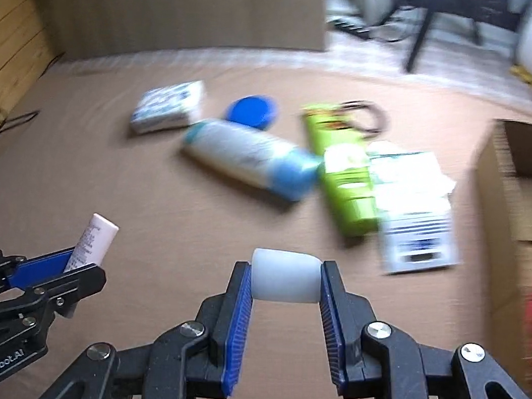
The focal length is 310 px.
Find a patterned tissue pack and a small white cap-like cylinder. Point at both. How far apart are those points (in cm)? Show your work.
Patterned tissue pack: pixel (169, 106), depth: about 31.8 cm
Small white cap-like cylinder: pixel (284, 277), depth: about 11.6 cm
Gap in the image plane: about 17.8 cm
Depth gap = 31.8 - 11.6 = 20.2 cm
Total distance = sqrt(gap in the image plane^2 + depth gap^2) = sqrt(17.8^2 + 20.2^2) = 26.9 cm
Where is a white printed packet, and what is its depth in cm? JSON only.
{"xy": [414, 214], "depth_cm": 24.5}
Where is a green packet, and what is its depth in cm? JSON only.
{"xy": [340, 173], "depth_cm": 26.5}
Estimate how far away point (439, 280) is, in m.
0.219
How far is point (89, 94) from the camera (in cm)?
38.5
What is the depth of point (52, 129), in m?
0.353
